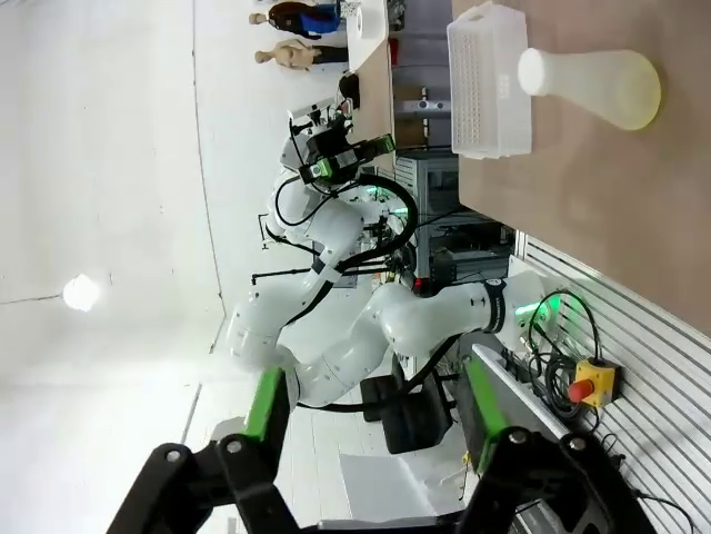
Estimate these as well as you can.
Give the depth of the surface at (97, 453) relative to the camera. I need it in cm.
263.1
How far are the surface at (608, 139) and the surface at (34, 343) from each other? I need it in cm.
621.8
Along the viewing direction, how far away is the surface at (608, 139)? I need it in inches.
17.9
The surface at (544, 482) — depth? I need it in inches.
3.3
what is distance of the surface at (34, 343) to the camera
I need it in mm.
4234
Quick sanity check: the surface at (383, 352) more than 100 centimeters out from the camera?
no
